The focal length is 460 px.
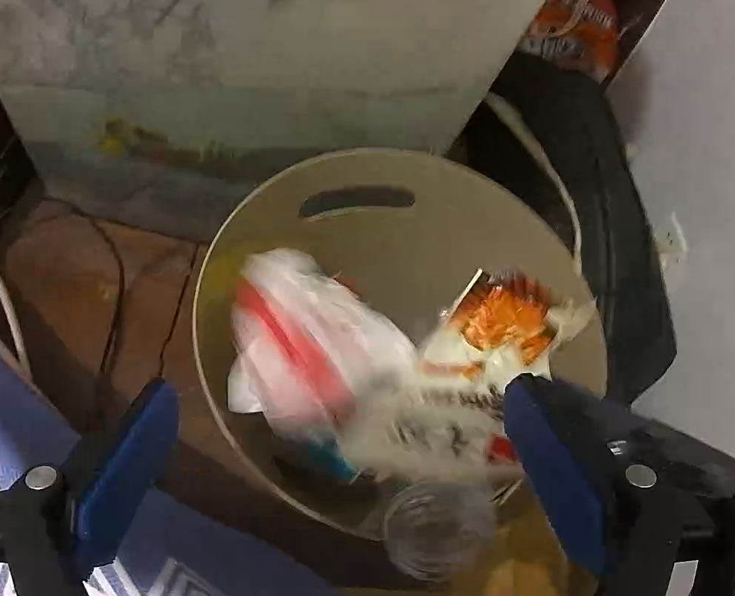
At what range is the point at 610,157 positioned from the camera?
0.645 meters

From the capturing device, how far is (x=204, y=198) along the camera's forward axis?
364 mm

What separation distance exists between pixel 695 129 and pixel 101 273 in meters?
0.956

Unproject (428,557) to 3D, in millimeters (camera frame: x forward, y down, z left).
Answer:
(157, 102, -25)

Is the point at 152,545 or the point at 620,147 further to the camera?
the point at 620,147

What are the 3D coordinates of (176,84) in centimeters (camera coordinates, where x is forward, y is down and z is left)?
(24.8, -13.4, 12.0)

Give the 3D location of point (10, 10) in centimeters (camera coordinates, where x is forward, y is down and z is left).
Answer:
(18.1, -18.1, 22.9)

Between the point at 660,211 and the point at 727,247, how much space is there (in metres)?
0.199

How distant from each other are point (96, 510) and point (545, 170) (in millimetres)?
619

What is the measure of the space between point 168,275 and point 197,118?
0.645 ft

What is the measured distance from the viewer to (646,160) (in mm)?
792

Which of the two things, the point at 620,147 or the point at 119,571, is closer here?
the point at 119,571

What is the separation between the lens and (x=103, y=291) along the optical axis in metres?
0.395

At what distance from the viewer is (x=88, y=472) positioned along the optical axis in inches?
2.73

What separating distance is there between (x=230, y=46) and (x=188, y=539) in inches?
9.95

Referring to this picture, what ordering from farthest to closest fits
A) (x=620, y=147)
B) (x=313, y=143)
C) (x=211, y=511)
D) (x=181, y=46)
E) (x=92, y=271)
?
(x=620, y=147) > (x=92, y=271) > (x=211, y=511) > (x=313, y=143) > (x=181, y=46)

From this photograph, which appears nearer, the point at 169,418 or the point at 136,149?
the point at 169,418

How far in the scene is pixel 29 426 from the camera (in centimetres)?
16.2

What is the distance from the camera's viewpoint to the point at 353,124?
0.279m

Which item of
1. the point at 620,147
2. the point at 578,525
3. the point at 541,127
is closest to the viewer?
the point at 578,525

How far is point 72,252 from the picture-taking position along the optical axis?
402mm

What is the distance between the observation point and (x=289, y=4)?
0.198 m

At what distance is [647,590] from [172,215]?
43.5cm
